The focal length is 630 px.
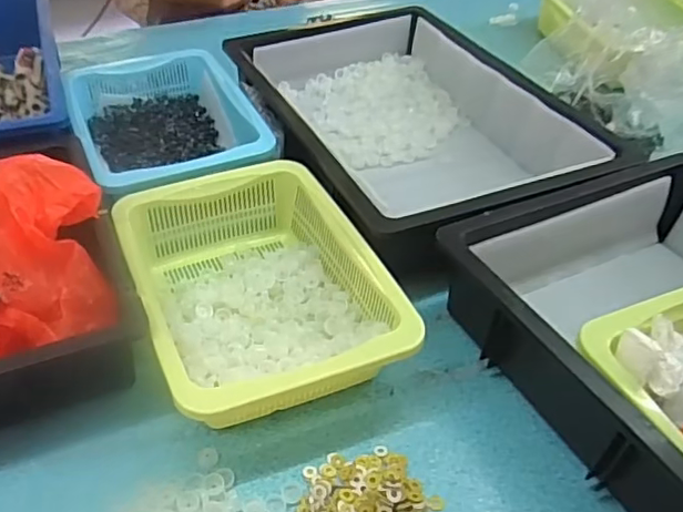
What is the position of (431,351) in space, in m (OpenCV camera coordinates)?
(0.082, 0.090, 0.593)

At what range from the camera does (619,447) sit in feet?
1.49

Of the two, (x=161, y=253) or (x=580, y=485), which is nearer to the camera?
(x=580, y=485)

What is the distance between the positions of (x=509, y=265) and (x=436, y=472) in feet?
0.71

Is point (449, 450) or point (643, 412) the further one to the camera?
point (449, 450)

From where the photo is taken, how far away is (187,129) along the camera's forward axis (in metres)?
0.83

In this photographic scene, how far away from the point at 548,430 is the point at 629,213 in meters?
0.27

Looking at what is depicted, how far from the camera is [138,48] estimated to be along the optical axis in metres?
1.08

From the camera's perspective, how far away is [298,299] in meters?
0.60

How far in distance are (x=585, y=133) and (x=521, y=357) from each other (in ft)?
1.01

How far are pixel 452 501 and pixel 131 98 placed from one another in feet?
2.20

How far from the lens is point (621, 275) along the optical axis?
2.169ft

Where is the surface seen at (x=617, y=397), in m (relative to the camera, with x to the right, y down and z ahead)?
(0.186, 0.098, 0.451)

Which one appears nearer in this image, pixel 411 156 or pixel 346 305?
pixel 346 305

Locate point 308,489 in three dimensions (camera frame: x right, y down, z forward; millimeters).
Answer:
(-26, 179, 470)

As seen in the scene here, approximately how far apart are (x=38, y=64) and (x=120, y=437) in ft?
1.81

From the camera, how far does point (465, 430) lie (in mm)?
527

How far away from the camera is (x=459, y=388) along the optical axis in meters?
0.56

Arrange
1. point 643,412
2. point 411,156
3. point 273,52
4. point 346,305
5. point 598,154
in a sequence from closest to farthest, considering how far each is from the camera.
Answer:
1. point 643,412
2. point 346,305
3. point 598,154
4. point 411,156
5. point 273,52

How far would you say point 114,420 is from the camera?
505 mm

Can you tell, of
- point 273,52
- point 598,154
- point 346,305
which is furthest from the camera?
point 273,52

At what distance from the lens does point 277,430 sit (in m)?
0.51

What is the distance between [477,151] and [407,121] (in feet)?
0.33
